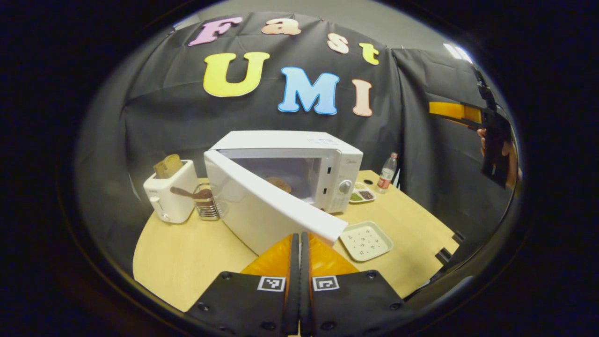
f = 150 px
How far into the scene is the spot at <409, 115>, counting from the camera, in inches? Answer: 32.7 in
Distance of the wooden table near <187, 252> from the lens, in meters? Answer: 0.273 m
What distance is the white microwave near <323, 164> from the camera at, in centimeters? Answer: 44.6 cm
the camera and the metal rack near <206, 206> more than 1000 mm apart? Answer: no
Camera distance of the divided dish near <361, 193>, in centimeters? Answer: 67.2 cm
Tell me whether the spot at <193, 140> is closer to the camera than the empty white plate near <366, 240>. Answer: no
